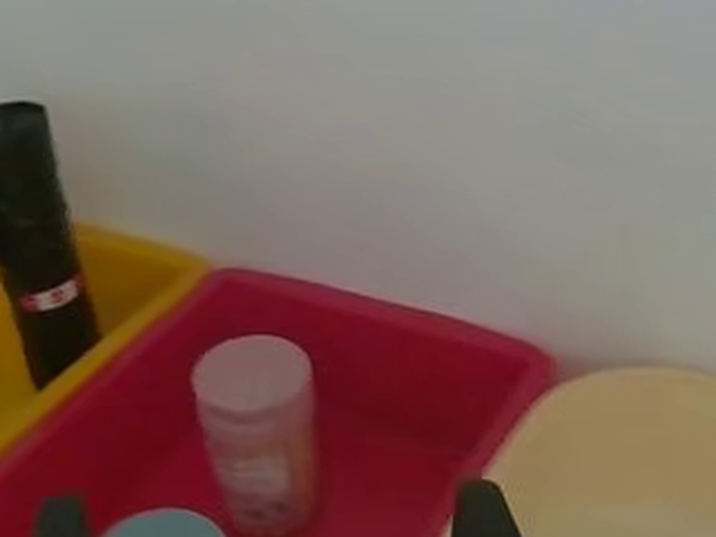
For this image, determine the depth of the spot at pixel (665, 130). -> 32.8 centimeters
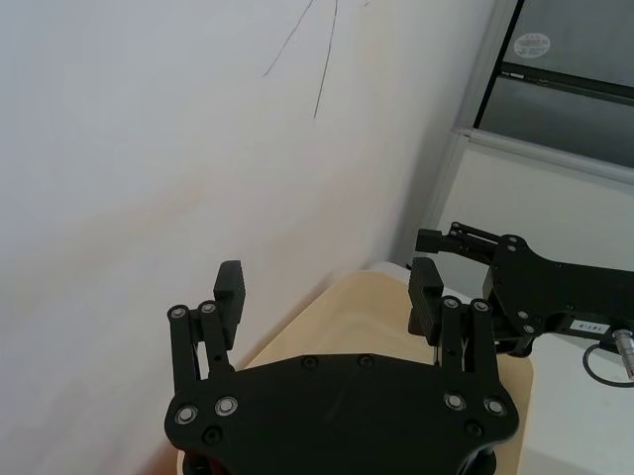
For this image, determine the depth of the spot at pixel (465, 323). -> 15.1 centimeters
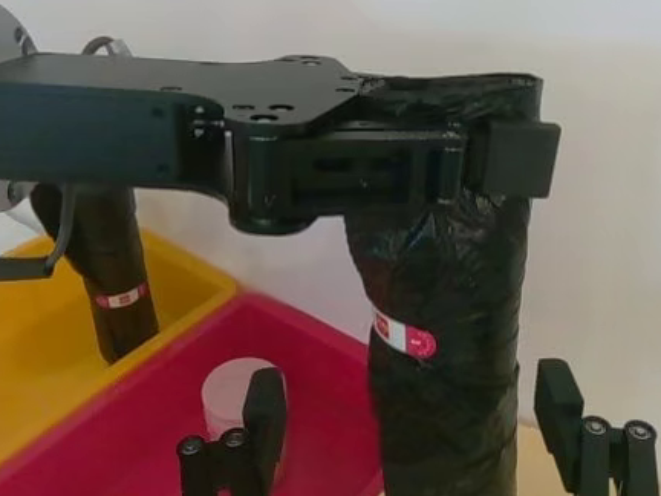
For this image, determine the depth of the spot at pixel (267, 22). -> 34.9 centimeters
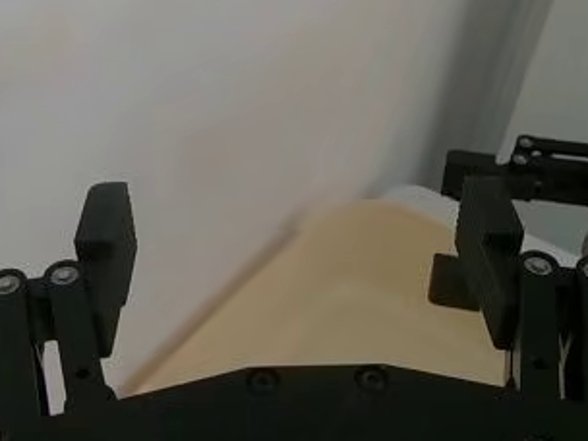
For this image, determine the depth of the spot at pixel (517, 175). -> 27.6 centimeters
